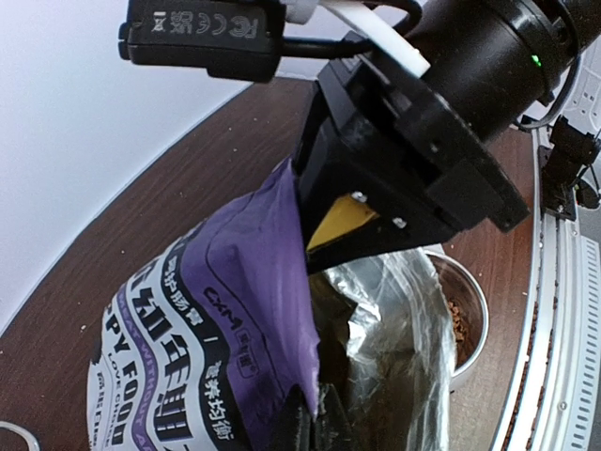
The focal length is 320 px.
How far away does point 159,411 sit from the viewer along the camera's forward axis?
0.418ft

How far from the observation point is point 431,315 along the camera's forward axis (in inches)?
5.72

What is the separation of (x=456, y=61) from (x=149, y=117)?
25.85 inches

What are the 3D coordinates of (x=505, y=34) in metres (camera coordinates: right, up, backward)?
(0.060, 0.061, -0.070)

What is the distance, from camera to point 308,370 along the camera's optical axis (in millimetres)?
80

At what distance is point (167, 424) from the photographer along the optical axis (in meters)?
0.120

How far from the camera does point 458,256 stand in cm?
38.8

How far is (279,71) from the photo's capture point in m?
0.832

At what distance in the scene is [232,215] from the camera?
0.146m

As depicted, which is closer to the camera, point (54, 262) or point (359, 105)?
point (359, 105)

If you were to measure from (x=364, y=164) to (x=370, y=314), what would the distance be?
0.305ft

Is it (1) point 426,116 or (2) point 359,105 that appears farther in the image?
(2) point 359,105

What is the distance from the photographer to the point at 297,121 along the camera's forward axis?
625mm

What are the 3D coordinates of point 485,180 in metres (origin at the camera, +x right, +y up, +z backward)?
(0.050, 0.015, -0.078)

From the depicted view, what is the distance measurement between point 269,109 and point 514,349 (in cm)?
64.9

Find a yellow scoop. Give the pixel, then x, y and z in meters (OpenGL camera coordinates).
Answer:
[339,218], at (0.013, 0.007, -0.126)

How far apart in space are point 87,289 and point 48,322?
0.312ft

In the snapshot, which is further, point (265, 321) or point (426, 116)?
point (265, 321)
